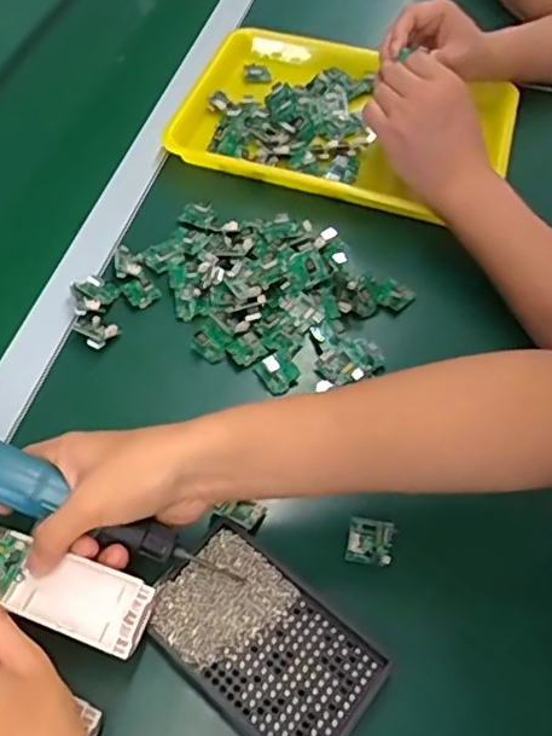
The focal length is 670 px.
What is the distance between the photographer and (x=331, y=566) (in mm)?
477

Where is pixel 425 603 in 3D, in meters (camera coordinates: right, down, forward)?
(0.097, 0.157, 0.472)

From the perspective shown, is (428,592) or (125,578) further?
(428,592)

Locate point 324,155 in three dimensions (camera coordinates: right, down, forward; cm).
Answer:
(4.6, -22.0, 70.0)

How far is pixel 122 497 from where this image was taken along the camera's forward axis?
370 mm

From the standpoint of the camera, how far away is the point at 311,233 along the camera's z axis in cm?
61.8

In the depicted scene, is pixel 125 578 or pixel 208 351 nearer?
pixel 125 578

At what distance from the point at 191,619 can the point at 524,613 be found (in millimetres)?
218

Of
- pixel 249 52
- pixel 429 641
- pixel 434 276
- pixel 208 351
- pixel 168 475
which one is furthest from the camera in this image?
pixel 249 52

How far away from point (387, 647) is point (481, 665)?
0.190 feet

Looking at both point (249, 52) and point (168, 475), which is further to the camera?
point (249, 52)

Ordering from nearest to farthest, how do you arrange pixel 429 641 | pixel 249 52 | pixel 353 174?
pixel 429 641, pixel 353 174, pixel 249 52

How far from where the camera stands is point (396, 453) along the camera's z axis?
38.8 centimetres

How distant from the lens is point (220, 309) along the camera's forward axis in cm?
57.0

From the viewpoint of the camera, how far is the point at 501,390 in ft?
1.268

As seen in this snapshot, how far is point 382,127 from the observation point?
2.013 ft

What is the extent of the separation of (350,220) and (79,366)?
0.300 metres

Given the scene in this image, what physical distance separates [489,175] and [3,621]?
0.499m

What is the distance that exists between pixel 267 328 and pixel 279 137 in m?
0.247

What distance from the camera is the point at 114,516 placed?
0.373 m

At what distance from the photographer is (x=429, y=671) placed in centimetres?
45.0

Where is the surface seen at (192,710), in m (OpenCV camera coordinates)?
(-0.052, 0.206, 0.408)

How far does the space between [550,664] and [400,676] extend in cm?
9.2
